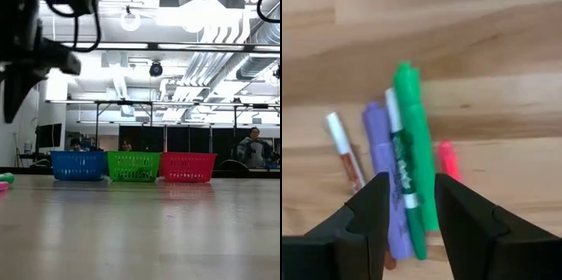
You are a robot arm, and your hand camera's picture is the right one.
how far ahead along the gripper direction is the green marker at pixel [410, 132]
7.2 cm.
